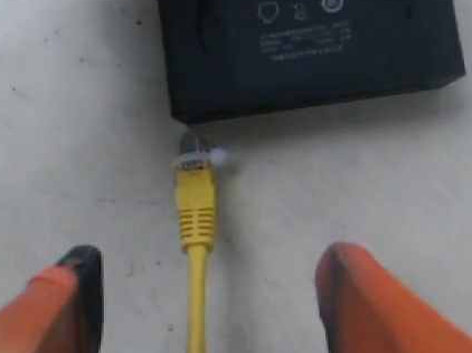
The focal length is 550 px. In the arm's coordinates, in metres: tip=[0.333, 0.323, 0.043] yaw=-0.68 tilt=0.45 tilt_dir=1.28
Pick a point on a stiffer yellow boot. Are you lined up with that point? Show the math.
Stiffer yellow boot: at (196, 212)
Where the gripper would land: (246, 249)
Error right in the picture ≈ -0.013 m
Error up in the picture ≈ 0.013 m
Picture right, in the arm's axes = (cos(yaw), sin(yaw)) = (cos(-0.68), sin(-0.68)) = (0.778, -0.629)
Picture up, in the arm's axes = (-sin(yaw), cos(yaw)) = (0.629, 0.778)
Move = error right × picture right + error up × picture up = -0.013 × (0.778, -0.629) + 0.013 × (0.629, 0.778) = (-0.002, 0.018) m
Target = tip + move = (0.333, 0.323) + (-0.002, 0.018) = (0.331, 0.341) m
Distance to move = √((-0.002)² + 0.018²) = 0.018 m
Lined up (within 0.02 m)? 0.018 < 0.02, so yes
